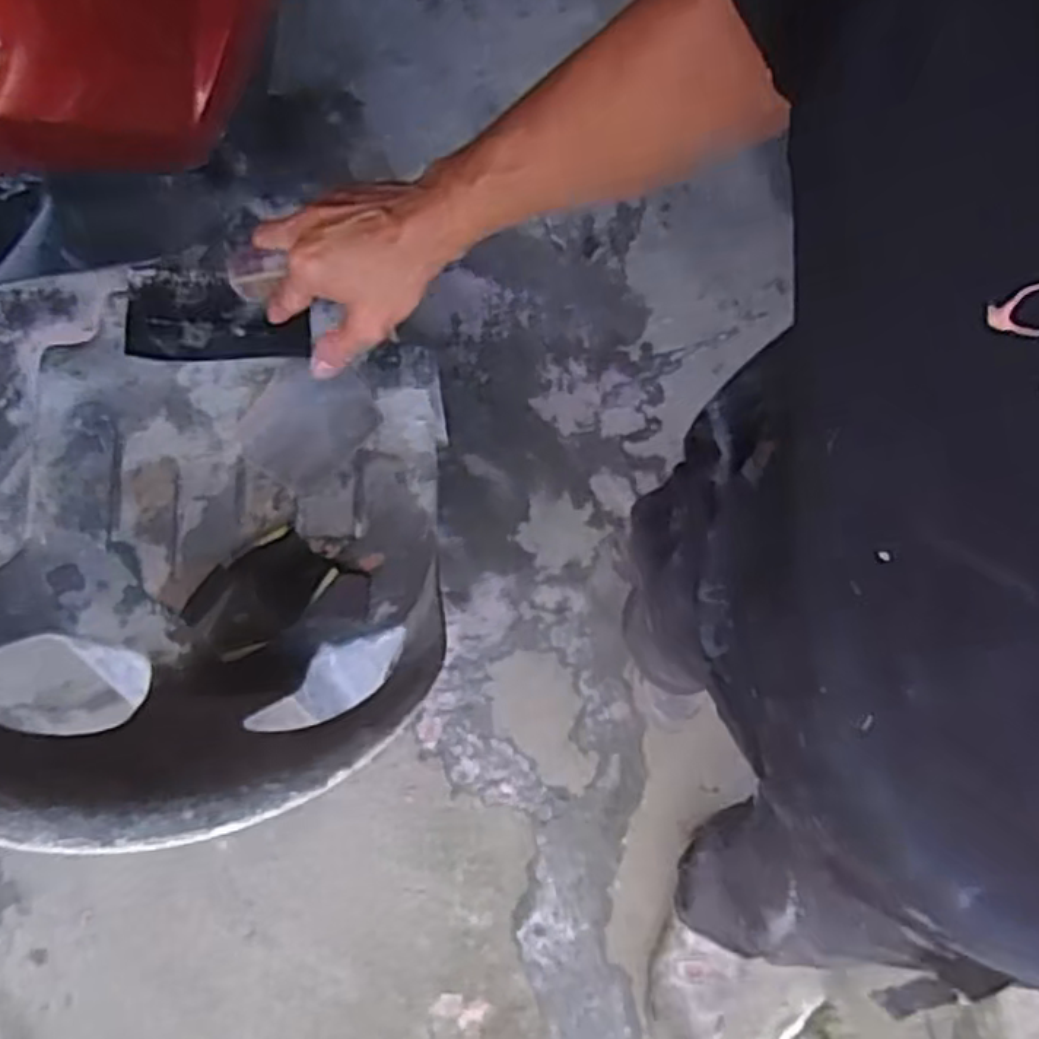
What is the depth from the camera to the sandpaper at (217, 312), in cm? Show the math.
Edges: (125, 317), (310, 317)
True span parallel to the image plane ≈ 13.8 cm
Span in the image = 310 - 125 = 185 px
Focal length ≈ 920 px
Distance = focal length * true span / span in the image = 920 * 13.8 / 185 = 68.6 cm
